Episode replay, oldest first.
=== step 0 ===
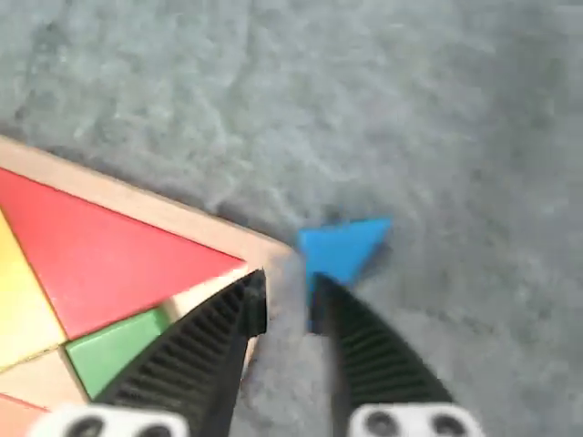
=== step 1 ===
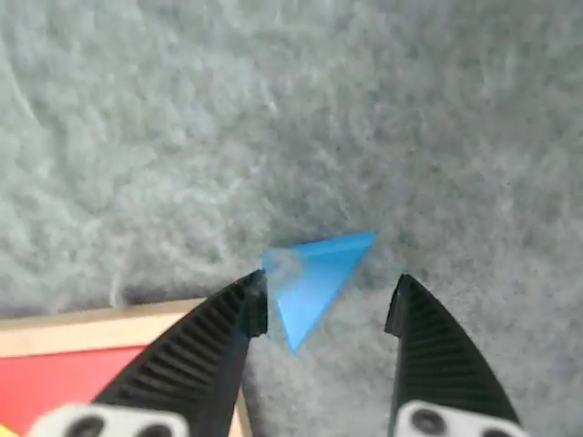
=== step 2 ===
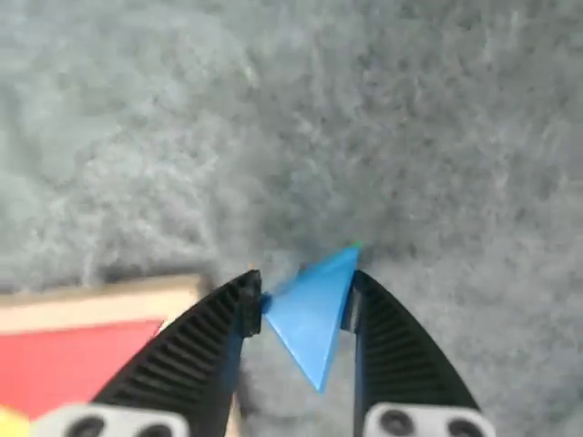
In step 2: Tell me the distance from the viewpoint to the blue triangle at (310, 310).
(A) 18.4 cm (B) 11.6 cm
B
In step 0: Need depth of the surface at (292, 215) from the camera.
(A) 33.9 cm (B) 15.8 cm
B
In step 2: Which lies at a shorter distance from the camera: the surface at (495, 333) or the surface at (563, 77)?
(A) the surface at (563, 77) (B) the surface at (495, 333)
A
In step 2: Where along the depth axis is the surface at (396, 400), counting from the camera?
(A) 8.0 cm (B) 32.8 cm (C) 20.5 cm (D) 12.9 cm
A
